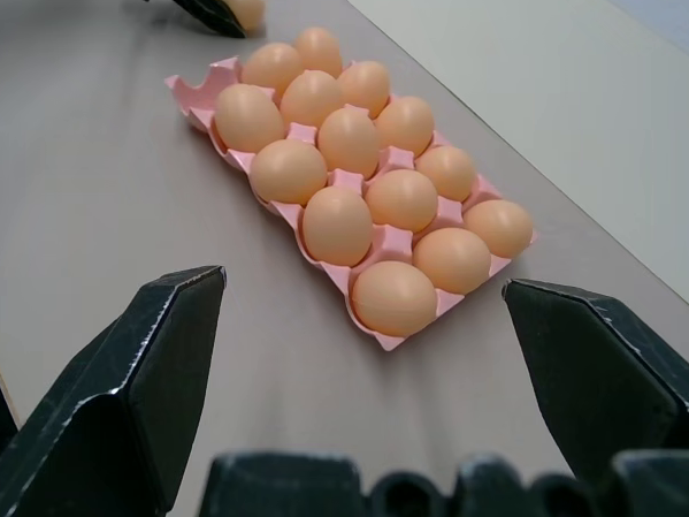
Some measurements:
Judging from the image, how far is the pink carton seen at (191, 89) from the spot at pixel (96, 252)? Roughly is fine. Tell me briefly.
About 13 cm apart.
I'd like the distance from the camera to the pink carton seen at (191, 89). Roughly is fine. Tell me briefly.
Maybe 30 cm.
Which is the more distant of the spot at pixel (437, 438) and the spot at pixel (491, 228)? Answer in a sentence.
The spot at pixel (491, 228) sits farther back.
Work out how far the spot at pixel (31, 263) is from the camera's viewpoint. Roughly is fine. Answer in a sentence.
It's 23 cm away.
